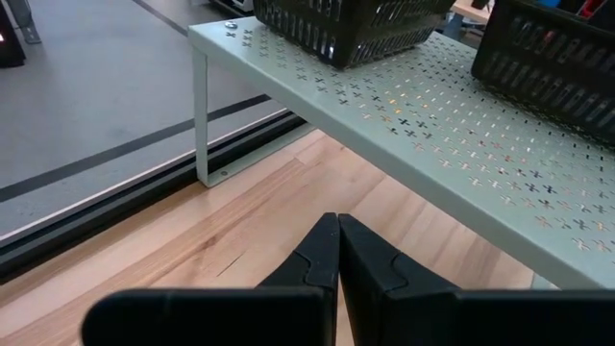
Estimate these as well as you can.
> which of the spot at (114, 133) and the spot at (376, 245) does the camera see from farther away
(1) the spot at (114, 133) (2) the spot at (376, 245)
1
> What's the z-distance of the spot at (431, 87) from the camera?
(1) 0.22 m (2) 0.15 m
1
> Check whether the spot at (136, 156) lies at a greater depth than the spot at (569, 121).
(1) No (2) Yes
2
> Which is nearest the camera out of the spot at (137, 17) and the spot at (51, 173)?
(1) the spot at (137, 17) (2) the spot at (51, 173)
2
